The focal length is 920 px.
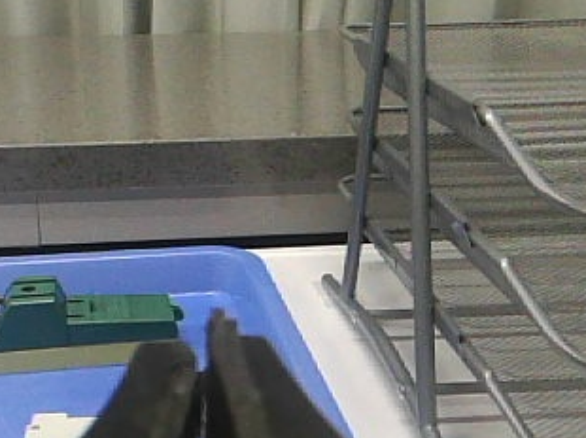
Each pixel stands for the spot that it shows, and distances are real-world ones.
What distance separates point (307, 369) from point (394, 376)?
56mm

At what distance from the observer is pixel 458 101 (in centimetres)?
44.2

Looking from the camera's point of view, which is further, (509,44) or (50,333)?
(509,44)

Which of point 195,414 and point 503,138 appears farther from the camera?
point 503,138

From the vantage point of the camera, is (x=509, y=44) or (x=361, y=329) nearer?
(x=361, y=329)

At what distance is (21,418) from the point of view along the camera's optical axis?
1.691 feet

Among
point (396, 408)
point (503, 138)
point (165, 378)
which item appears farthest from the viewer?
point (396, 408)

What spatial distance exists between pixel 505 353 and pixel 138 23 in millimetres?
845

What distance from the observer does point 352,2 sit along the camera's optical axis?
131.2 cm

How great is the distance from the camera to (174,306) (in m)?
0.60

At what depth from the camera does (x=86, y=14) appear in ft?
4.12

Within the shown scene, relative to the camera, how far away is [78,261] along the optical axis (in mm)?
661

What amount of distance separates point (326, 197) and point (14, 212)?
0.26 metres

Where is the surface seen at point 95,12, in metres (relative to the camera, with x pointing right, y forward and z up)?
(-0.271, 1.249, 0.285)

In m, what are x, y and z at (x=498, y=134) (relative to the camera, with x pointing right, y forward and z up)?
(0.088, 0.410, 0.037)

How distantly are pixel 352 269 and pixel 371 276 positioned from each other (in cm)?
5.6

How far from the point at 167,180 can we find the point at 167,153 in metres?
0.02

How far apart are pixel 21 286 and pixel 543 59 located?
1.309 feet

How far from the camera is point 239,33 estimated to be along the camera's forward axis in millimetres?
1275

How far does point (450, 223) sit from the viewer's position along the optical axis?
18.23 inches

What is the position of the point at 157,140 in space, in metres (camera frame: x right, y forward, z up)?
(-0.107, 0.730, 0.062)

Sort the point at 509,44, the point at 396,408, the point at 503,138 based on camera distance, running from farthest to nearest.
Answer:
the point at 509,44 > the point at 396,408 > the point at 503,138

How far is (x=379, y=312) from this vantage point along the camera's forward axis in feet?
2.06
